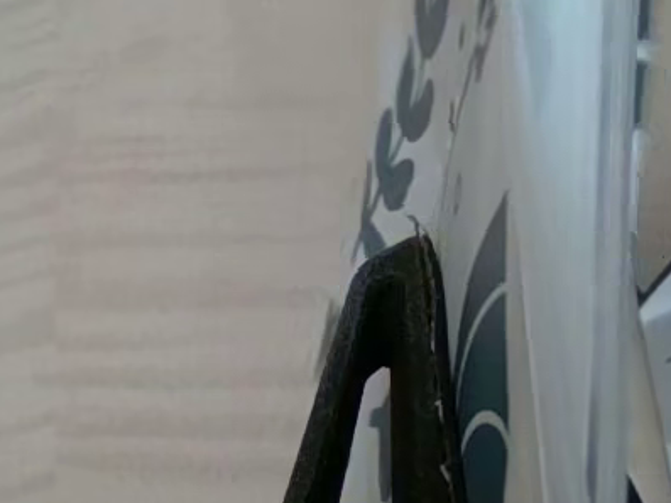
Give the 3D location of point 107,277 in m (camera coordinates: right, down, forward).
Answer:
(-0.054, 0.007, 0.263)

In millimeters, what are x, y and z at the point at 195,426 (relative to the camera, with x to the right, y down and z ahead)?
(-31, 39, 244)

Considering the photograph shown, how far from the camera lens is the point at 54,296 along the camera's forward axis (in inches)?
10.43

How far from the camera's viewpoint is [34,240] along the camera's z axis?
10.72 inches

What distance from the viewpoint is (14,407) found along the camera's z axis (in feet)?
0.838

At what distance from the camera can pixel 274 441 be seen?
23.8 centimetres

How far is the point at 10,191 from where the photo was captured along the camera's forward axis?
0.280m

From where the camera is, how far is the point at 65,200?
27.5 centimetres

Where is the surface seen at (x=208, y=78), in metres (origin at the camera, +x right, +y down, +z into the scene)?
(-0.032, -0.043, 0.279)

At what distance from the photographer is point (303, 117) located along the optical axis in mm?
268

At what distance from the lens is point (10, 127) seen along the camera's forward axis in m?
0.287

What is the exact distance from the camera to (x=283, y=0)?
0.283m
